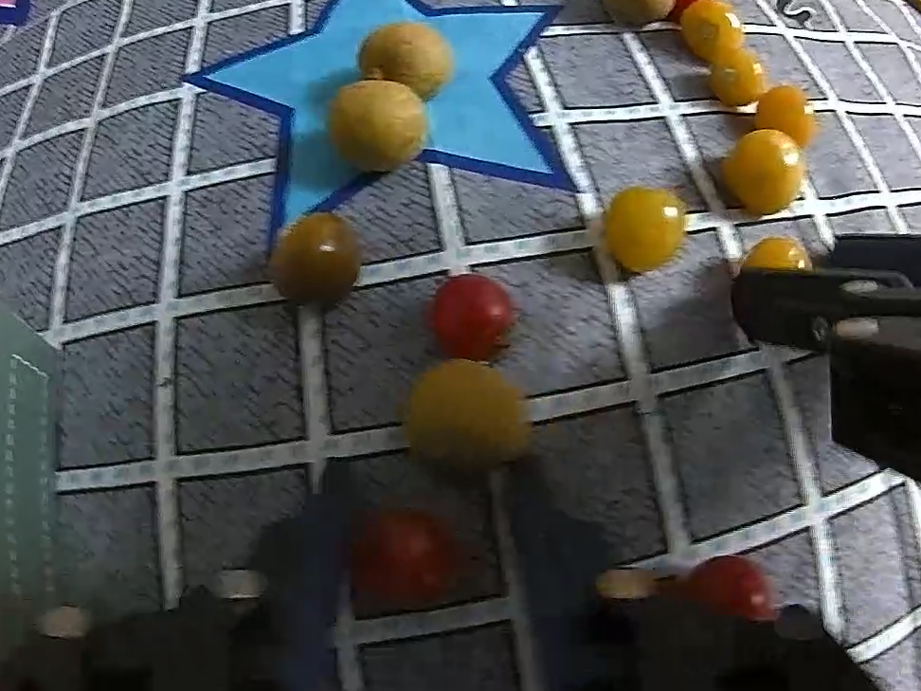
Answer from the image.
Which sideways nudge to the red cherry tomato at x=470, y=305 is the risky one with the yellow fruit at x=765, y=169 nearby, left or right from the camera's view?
Right

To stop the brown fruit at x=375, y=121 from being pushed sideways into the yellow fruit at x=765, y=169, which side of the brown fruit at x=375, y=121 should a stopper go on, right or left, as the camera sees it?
Right

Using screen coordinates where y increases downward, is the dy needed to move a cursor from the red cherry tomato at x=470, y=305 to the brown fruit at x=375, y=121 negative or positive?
Negative

